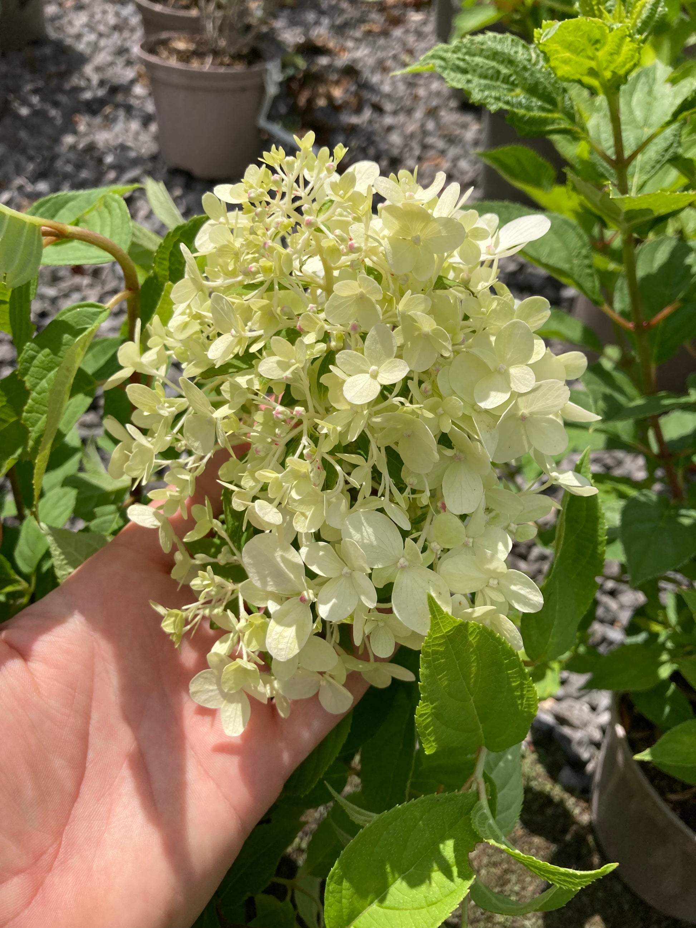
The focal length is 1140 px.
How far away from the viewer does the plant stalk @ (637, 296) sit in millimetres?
465

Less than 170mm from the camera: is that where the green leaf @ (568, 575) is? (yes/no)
No

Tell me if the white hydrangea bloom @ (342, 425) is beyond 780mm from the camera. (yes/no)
No

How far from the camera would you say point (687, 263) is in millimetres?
486

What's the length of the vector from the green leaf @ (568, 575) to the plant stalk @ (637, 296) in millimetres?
136

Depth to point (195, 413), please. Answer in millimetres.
363

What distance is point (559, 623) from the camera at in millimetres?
393

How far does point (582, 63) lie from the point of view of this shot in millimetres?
404

